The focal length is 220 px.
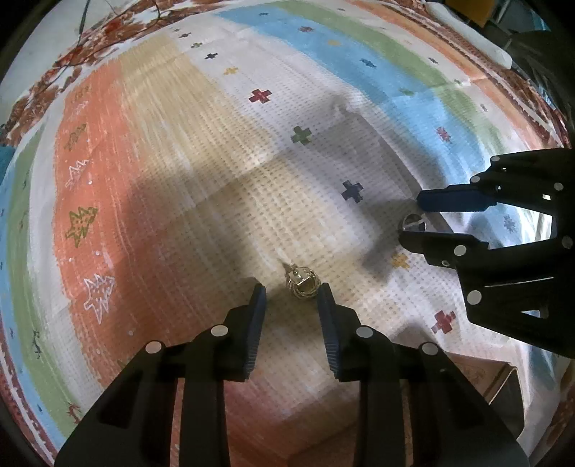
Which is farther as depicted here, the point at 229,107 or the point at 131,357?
the point at 229,107

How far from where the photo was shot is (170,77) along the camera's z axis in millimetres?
169

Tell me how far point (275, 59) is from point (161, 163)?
6.30 inches

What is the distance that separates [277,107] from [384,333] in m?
0.182

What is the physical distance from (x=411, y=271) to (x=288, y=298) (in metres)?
0.082

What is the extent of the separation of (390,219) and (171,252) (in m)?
0.143

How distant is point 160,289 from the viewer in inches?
4.61

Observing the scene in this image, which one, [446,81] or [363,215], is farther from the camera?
[446,81]

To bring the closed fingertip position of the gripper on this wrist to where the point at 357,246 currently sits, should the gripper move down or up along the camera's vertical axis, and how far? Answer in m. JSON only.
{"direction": "up", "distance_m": 0.029}

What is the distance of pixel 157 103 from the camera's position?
0.517 feet

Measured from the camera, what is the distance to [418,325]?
120 mm

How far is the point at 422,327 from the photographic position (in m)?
0.119

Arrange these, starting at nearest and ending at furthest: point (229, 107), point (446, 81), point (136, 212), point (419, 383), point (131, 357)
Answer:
point (419, 383) < point (131, 357) < point (136, 212) < point (229, 107) < point (446, 81)

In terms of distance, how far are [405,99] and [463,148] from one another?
80 millimetres

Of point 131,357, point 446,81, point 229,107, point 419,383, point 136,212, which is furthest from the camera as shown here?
point 446,81

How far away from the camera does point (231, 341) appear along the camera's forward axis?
75 millimetres

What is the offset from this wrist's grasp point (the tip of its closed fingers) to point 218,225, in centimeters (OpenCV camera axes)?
(-4.5, -4.2, 0.0)

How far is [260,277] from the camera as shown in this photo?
0.124 m

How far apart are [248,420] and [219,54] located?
0.340m

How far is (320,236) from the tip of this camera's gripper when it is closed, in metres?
0.040

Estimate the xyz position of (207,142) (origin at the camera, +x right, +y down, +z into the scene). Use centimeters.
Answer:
(-6.3, -7.1, 14.7)

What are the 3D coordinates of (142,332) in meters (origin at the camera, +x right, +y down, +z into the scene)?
(-0.094, 0.061, 0.107)

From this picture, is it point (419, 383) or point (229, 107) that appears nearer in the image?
point (419, 383)

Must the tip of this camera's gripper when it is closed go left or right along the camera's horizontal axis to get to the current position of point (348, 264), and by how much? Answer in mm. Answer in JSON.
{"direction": "right", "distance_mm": 35}

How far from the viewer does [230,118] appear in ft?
0.504

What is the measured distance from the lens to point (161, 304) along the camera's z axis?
115mm

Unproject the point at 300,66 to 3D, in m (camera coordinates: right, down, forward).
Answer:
(0.009, -0.174, 0.176)
